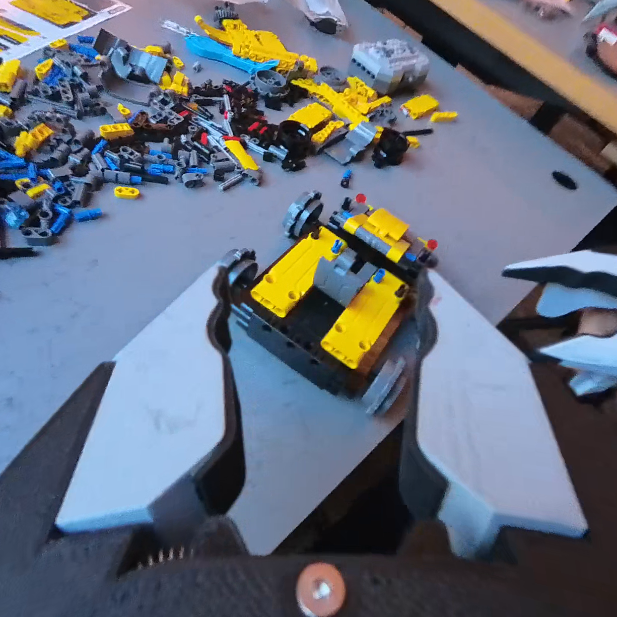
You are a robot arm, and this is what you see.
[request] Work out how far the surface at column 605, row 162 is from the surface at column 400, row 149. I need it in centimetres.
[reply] approximately 232.5 cm
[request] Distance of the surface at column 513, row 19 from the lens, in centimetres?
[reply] approximately 52.7 cm
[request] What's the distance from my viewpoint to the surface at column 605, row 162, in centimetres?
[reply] approximately 207.0 cm
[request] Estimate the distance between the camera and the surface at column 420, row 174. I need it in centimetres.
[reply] approximately 40.7 cm
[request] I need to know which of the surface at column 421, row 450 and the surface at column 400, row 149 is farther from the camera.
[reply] the surface at column 400, row 149
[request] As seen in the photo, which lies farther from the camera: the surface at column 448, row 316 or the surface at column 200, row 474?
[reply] the surface at column 448, row 316
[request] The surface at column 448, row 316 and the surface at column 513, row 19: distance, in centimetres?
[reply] approximately 62.1 cm
